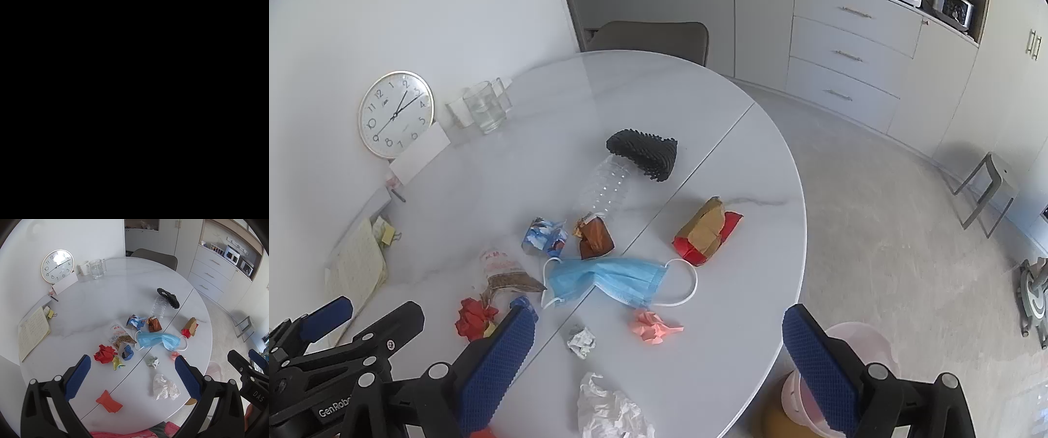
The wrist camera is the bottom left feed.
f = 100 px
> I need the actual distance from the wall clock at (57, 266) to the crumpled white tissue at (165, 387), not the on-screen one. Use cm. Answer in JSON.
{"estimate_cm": 88.5}
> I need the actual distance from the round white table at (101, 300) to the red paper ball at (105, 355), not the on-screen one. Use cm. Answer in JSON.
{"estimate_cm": 30.4}
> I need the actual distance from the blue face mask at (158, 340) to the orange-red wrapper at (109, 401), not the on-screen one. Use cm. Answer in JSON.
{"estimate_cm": 26.0}
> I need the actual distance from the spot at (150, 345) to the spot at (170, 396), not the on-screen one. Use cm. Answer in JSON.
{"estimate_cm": 19.4}
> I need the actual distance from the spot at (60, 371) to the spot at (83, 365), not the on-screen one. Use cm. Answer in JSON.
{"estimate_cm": 34.6}
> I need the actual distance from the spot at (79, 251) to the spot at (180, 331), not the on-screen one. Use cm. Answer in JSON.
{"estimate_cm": 87.1}
